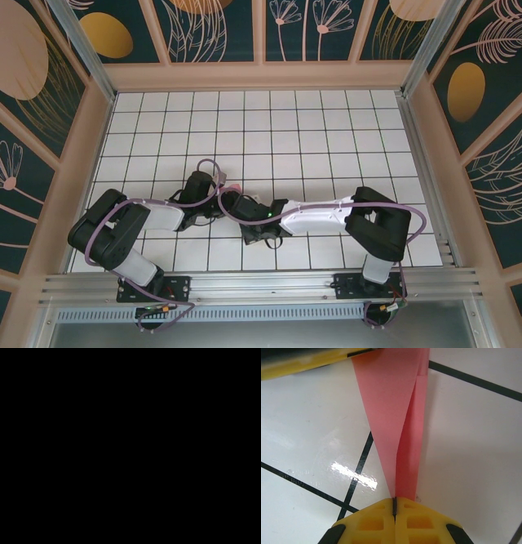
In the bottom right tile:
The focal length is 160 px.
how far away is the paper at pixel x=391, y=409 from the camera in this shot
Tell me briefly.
Looks like 8.8 cm.
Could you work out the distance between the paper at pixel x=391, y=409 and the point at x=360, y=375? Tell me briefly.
Just about 2.7 cm.
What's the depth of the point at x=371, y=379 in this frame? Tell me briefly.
8.9 cm or so.
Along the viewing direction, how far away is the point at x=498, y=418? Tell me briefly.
Roughly 8.6 cm from the viewpoint.
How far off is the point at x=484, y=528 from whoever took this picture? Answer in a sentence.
The camera is 9.4 cm from the point at x=484, y=528.
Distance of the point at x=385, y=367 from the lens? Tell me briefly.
Around 8.6 cm.
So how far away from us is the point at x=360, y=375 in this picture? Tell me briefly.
Estimated at 9.1 cm.
